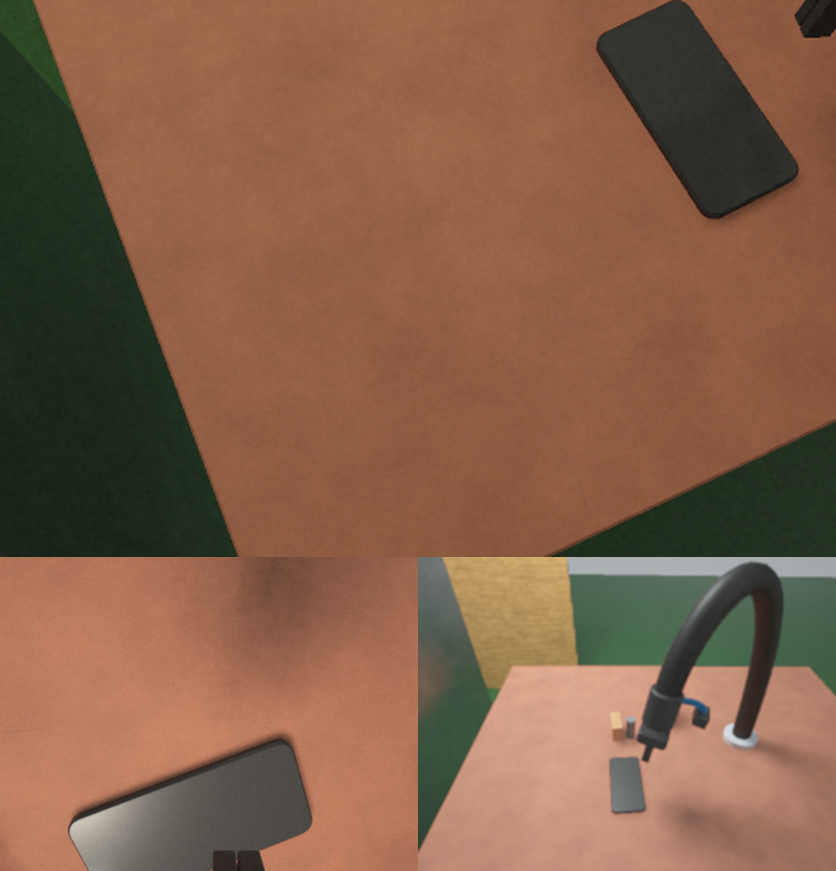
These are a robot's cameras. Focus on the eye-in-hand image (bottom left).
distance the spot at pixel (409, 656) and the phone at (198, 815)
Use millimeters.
182 millimeters.
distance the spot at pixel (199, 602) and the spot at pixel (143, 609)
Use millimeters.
34 millimeters.
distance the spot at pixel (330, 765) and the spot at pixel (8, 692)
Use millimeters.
218 millimeters.
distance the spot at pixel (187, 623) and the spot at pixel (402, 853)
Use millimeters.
253 millimeters.
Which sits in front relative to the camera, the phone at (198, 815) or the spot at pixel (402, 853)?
The phone at (198, 815).
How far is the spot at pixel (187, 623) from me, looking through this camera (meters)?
0.202 meters.
